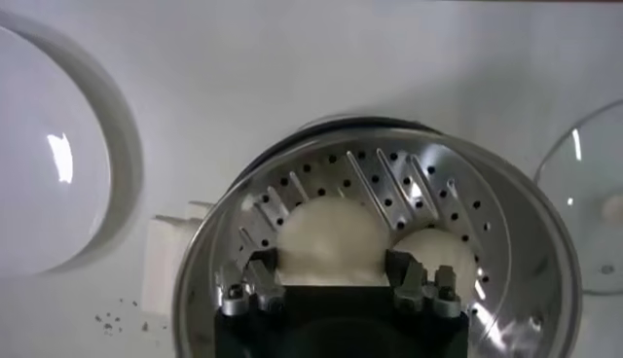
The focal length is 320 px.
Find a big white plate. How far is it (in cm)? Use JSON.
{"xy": [49, 174], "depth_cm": 40.9}
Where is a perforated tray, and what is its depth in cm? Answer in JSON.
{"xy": [390, 174], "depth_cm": 27.8}
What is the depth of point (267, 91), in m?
0.397
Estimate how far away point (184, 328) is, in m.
0.237
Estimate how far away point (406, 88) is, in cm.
40.0
